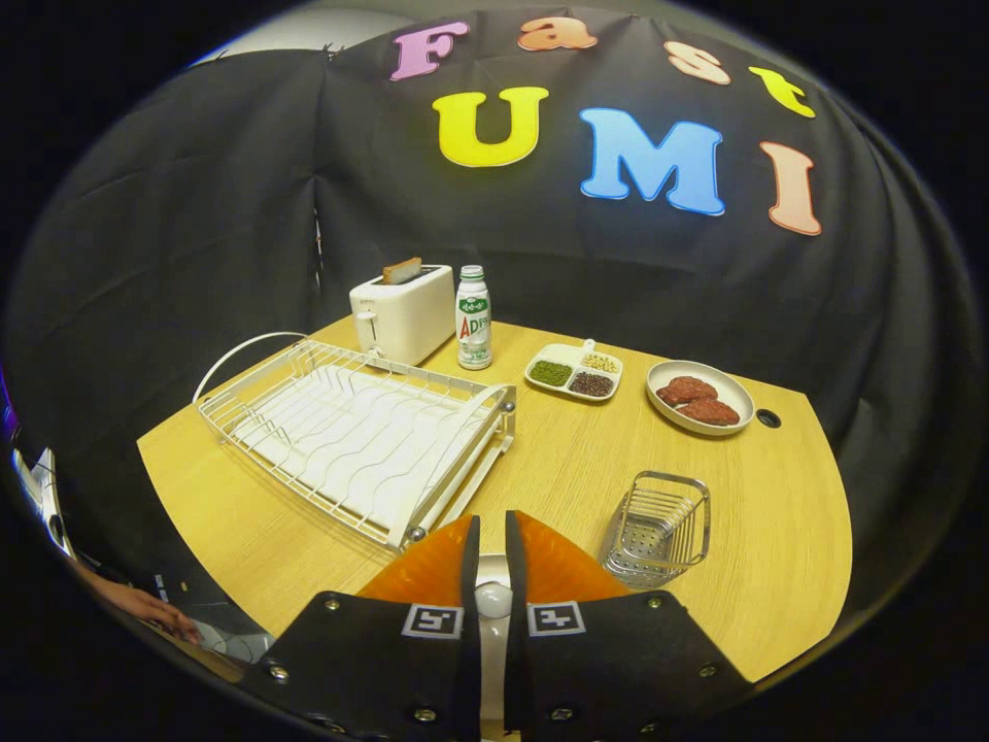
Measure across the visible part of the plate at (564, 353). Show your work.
Actual size ≈ 16.1 cm
Edge pixels: (536, 355), (620, 379)
Apparent size = sqrt((620 - 536)^2 + (379 - 355)^2) = 87 px
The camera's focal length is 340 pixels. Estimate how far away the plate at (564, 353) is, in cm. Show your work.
Distance = focal length * actual size / apparent size = 340 * 16.1 / 87 = 62.9 cm
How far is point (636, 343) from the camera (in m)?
0.804
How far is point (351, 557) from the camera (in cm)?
26.9
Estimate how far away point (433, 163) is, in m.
0.683
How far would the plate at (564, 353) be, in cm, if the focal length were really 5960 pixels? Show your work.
Distance = focal length * actual size / apparent size = 5960 * 16.1 / 87 = 1102.9 cm
